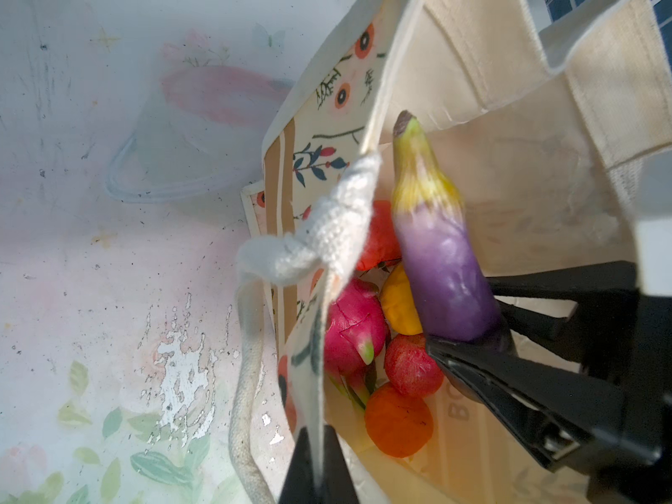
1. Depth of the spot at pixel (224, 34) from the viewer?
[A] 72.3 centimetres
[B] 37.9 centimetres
[B] 37.9 centimetres
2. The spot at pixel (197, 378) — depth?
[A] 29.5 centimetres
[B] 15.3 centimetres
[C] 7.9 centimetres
[A] 29.5 centimetres
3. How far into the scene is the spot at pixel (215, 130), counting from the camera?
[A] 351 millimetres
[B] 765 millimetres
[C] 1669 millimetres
[A] 351 millimetres
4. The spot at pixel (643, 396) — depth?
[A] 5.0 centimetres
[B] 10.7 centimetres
[B] 10.7 centimetres
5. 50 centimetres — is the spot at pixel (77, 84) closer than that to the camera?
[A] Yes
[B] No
[A] Yes
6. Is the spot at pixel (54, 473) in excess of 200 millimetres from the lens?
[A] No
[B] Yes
[B] Yes
